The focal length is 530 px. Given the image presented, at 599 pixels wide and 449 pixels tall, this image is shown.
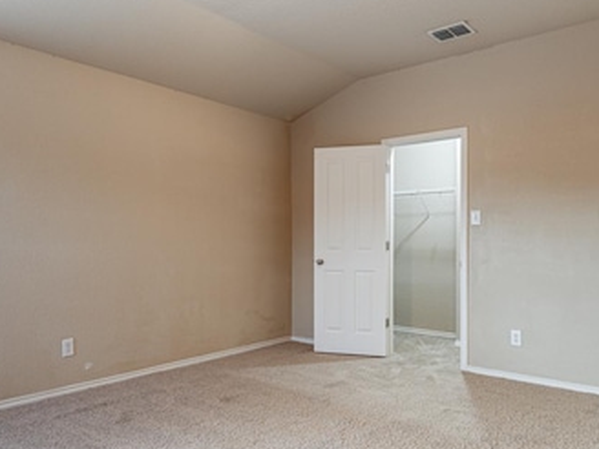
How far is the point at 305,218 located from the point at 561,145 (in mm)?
2553

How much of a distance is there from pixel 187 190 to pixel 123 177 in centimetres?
66

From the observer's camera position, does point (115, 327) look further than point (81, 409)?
Yes

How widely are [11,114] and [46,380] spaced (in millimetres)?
1832

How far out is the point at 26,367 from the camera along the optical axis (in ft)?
11.4

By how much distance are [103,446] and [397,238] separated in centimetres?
464

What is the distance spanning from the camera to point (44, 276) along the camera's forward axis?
361cm

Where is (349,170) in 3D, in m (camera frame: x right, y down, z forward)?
(0.48, -0.50, 5.13)

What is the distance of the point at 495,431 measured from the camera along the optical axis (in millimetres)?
2954

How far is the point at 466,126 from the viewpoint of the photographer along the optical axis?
4.46 metres

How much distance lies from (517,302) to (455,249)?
6.71 ft

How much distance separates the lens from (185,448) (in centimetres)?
271

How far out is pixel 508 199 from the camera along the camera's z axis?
13.9 ft

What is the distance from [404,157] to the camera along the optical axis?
6.65m

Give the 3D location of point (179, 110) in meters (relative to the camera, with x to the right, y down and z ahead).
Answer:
(-1.05, -0.98, 4.63)

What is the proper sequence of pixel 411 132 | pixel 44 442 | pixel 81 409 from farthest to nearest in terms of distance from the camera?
pixel 411 132
pixel 81 409
pixel 44 442

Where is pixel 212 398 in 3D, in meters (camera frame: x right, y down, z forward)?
(-0.61, 1.22, 3.58)

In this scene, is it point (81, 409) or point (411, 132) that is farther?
point (411, 132)

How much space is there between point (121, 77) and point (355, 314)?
9.62 feet

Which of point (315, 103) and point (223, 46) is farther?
point (315, 103)

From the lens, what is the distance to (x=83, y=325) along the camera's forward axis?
12.5ft

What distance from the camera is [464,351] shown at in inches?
172

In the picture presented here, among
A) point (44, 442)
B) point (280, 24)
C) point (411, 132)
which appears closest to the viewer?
point (44, 442)
